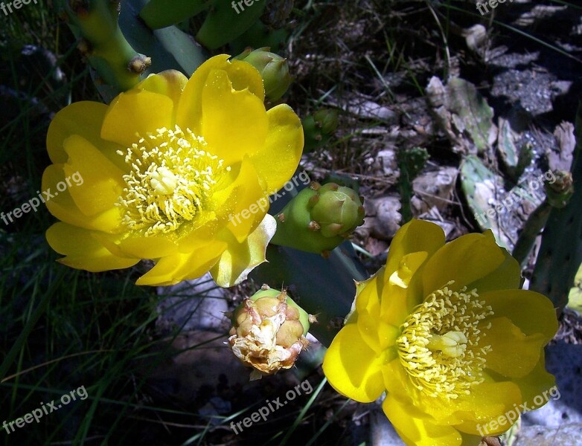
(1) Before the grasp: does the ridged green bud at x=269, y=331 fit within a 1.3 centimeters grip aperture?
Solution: No.
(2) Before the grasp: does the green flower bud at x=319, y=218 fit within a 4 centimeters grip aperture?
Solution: Yes.
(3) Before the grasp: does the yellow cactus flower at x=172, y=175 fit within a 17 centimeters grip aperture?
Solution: Yes.
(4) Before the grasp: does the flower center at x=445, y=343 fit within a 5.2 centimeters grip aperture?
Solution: Yes.
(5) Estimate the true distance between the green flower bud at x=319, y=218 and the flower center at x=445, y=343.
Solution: Approx. 5.5 centimeters.
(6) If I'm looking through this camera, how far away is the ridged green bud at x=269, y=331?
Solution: Approx. 21.5 centimeters.
